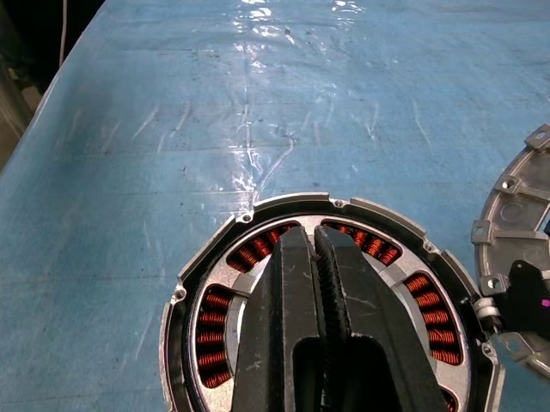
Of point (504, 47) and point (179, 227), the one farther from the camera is point (504, 47).
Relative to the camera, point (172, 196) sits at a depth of 0.17 m.
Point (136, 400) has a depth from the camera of 0.11 m.
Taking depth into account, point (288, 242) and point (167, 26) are 0.27 m apart.
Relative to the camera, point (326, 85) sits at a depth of 0.24 m.
